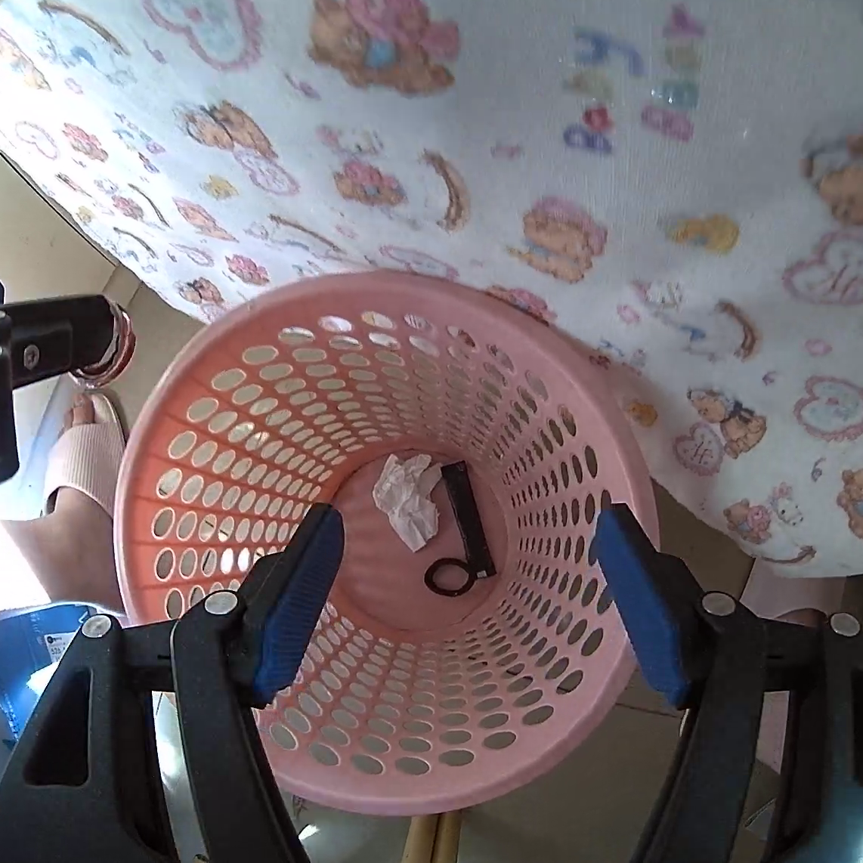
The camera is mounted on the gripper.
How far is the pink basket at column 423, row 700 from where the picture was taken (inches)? Roughly 9.1 inches.
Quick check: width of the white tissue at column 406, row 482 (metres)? 0.050 metres wide.
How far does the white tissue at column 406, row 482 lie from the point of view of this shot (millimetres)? 375 millimetres or so.
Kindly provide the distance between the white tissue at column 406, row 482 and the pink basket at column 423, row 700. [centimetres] I'd say 18.2 centimetres.
